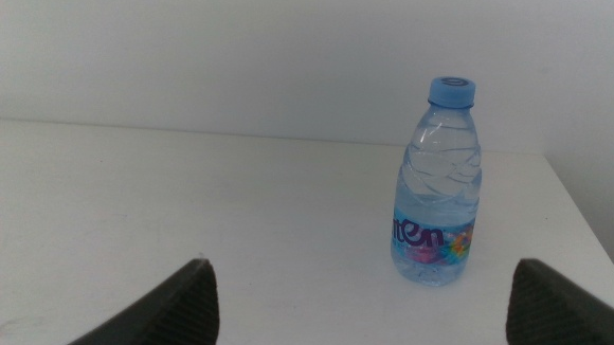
From where this photo was taken, how far away is the bottle at pixel (440, 173) in metres?

Looks like 0.346 metres.

I need to center on the bottle at pixel (440, 173). Shift left or right?

Right, as far as I can tell.

